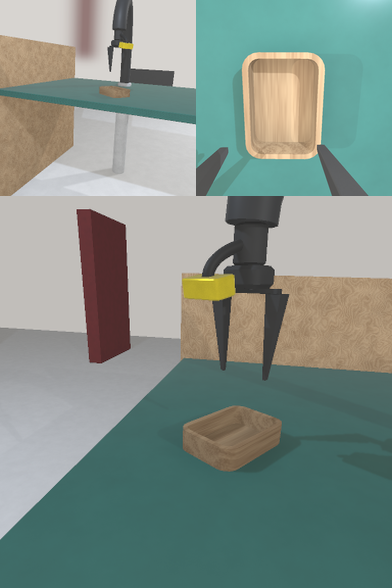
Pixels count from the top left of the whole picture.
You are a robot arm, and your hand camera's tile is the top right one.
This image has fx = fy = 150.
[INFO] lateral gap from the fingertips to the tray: right by 0.007 m
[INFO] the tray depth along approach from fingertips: 0.108 m
